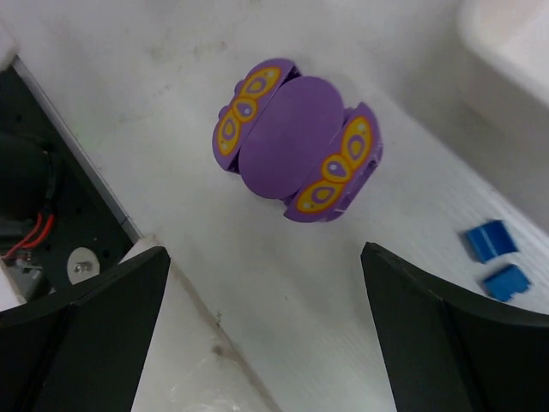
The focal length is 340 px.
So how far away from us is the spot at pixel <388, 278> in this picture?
~116 mm.
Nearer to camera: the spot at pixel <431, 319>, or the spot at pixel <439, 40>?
The spot at pixel <431, 319>.
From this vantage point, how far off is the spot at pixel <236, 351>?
~200 mm.
